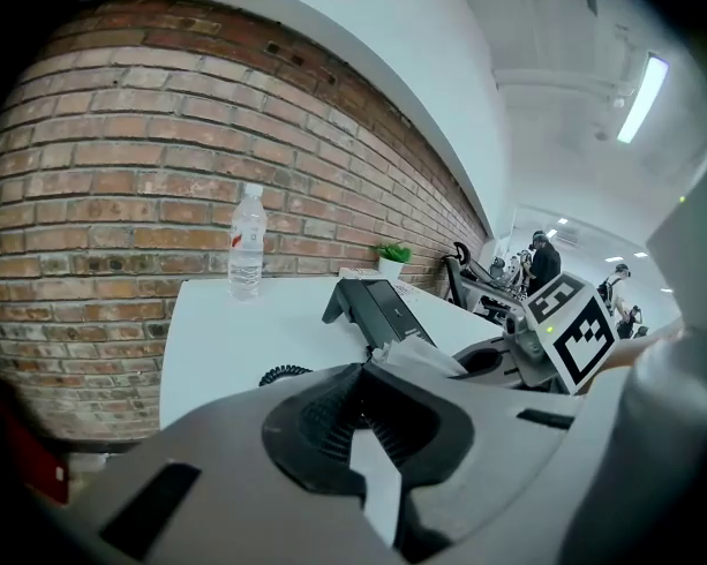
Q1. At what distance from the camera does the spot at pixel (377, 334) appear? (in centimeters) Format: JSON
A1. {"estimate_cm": 23.0}

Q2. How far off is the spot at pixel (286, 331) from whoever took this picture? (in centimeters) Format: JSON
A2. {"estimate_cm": 28.3}

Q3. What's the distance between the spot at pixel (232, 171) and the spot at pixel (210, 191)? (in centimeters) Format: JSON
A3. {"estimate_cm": 6.9}

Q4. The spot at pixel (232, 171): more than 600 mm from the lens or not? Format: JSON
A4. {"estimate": false}

